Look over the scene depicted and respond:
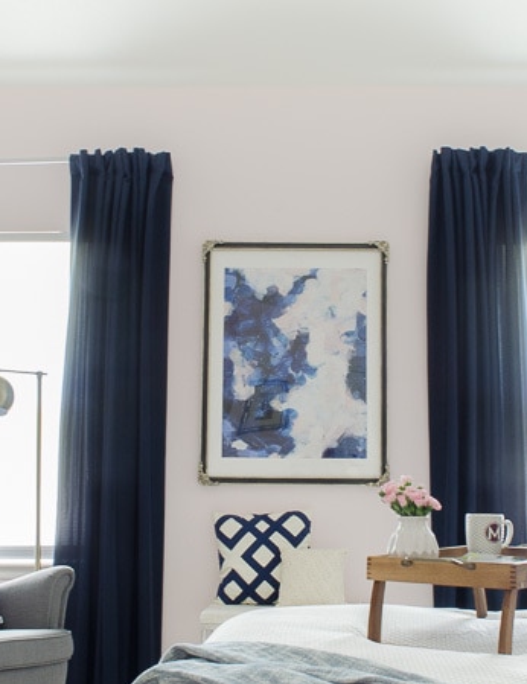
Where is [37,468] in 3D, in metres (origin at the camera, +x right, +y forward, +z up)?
(-1.09, 4.83, -0.61)

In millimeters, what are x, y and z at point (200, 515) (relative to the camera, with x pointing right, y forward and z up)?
(-311, 4893, -856)

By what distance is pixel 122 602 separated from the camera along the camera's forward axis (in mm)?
4721

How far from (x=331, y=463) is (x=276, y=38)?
6.70ft

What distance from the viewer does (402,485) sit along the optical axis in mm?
2886

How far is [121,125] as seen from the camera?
17.3 ft

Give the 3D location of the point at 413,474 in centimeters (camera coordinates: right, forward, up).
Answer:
(74, 490, -66)

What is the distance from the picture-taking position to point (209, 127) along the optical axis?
5.22 metres

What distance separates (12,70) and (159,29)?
876 mm

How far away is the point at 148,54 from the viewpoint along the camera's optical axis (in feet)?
16.3

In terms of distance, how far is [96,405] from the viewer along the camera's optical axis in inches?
193

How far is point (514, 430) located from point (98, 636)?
87.4 inches

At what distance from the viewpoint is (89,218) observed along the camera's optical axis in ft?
16.7

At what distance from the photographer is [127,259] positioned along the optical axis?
503 centimetres

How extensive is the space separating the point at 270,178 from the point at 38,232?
1.22m

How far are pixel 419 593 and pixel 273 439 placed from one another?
1.04m

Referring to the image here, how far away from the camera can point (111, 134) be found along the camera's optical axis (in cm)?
526

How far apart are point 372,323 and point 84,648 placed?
2100mm
